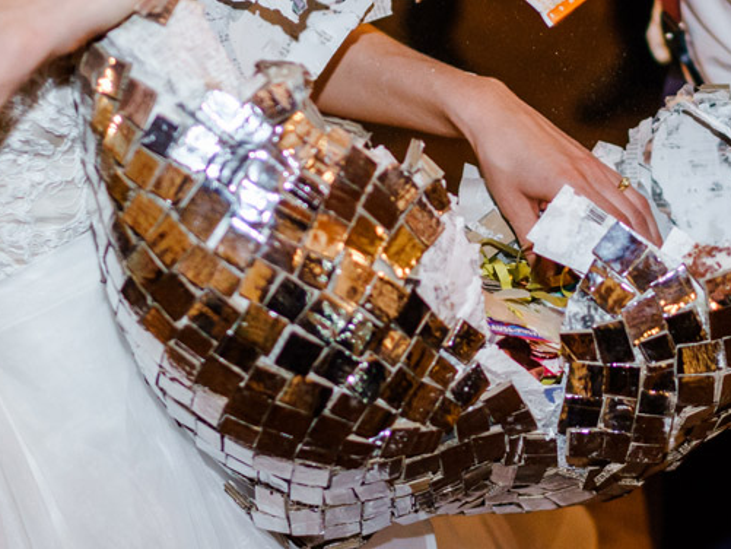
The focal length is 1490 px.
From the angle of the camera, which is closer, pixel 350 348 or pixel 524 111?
pixel 350 348

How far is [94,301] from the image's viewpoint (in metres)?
1.29

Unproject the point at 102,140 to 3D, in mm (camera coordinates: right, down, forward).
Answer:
(-181, -93, 1057)

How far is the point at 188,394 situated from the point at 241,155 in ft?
0.62

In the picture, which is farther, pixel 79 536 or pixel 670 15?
pixel 670 15

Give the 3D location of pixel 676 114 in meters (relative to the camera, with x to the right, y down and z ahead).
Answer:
(0.28, -0.14, 1.30)

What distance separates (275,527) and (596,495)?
260 millimetres

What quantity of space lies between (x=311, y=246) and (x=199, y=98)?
0.41 feet

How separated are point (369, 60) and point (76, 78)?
35 centimetres

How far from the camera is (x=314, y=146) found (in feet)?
3.39

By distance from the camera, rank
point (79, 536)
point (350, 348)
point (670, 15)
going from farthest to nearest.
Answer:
point (670, 15) → point (79, 536) → point (350, 348)

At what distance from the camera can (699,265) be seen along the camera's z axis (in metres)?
1.10

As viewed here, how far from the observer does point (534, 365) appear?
1.16 metres

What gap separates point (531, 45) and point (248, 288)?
2.45 ft

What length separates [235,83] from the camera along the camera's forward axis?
1.04m

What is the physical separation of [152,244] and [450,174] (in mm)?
538

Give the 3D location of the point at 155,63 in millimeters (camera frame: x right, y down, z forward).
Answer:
(-143, -144, 1035)

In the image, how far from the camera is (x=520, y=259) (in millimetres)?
1319

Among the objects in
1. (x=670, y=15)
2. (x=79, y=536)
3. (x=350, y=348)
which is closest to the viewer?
(x=350, y=348)

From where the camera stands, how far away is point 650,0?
6.60ft

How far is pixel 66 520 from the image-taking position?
126 centimetres

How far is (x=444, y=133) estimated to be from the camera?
4.42ft
